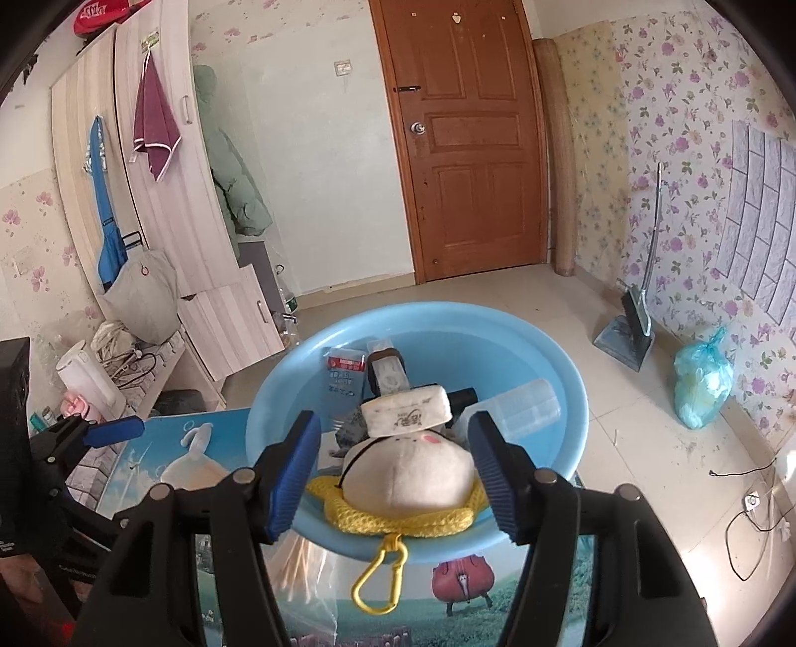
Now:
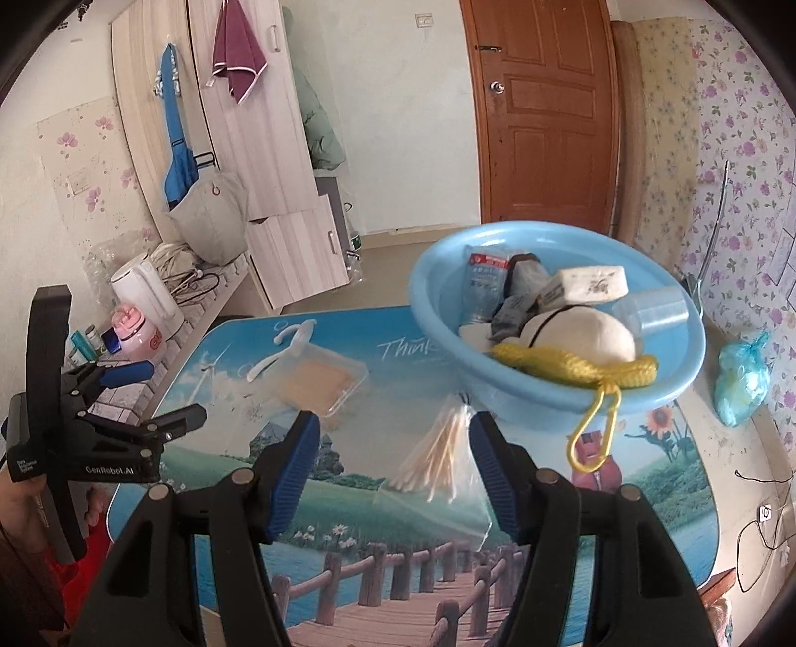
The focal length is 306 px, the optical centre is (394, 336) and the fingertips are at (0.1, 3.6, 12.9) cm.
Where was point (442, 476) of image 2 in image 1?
[298, 581]
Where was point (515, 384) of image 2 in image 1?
[307, 531]
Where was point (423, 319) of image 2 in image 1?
[249, 451]
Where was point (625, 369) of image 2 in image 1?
[421, 521]
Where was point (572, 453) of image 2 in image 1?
[356, 597]
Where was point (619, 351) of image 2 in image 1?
[421, 498]
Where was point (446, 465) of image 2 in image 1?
[300, 571]
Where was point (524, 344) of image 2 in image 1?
[335, 481]
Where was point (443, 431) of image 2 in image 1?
[297, 542]
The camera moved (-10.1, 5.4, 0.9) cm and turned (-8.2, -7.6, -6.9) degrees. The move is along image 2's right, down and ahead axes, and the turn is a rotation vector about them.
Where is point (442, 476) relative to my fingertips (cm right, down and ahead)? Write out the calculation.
Same point in image 1: (298, 581)
Lens distortion: too large to triangulate
Depth ≈ 19.5 cm
Right of the camera ≈ 3.3 cm
Down from the camera ≈ 9.8 cm
Offset = (right, down, depth) − fingertips = (3.3, 9.8, 19.5) − (0.1, 3.6, 12.9) = (3.2, 6.2, 6.6) cm
Between the fingers? no
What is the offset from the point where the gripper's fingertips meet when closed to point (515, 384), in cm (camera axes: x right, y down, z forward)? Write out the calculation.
Same point in image 1: (307, 531)
Lens distortion: too large to triangulate
Depth ≈ 14.5 cm
Right of the camera ≈ 6.1 cm
Down from the camera ≈ 2.4 cm
Offset = (right, down, depth) − fingertips = (6.1, 2.4, 14.5) − (0.1, 3.6, 12.9) = (6.0, -1.2, 1.6) cm
Between the fingers? no
